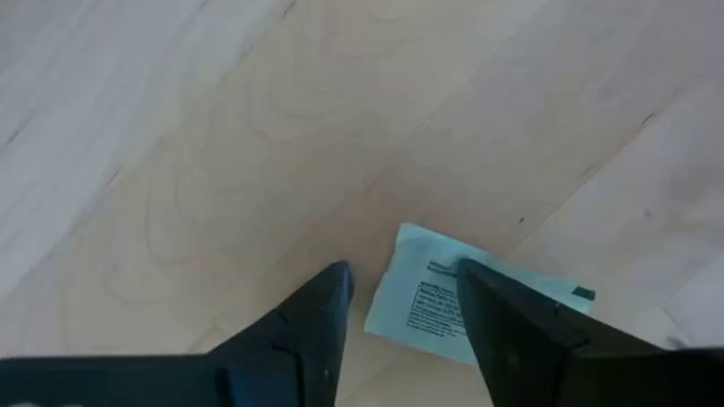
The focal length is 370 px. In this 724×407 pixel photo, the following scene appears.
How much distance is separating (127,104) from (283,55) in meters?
0.04

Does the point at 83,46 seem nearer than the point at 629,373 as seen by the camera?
No

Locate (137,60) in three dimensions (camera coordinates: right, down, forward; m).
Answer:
(-0.057, -0.037, 0.091)

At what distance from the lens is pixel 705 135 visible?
101 millimetres

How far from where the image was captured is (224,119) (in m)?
0.09

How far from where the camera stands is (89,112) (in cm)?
9.2

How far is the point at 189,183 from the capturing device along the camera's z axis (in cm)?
9.5

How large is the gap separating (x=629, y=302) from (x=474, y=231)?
5.1 centimetres

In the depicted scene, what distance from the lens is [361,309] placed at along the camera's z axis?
0.10m

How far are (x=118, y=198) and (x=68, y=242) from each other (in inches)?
0.71

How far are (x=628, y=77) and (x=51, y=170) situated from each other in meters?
0.15

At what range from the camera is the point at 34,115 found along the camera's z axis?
92 mm

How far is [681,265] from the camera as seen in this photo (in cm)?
10.5

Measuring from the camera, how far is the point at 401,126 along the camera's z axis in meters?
0.10

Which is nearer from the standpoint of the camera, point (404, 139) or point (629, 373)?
point (629, 373)

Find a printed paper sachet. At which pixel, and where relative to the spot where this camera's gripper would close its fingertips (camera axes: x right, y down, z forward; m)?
(453, 296), offset (0.015, 0.006, -0.007)

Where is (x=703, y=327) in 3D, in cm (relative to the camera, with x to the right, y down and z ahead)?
(10.0, 3.5, 10.7)
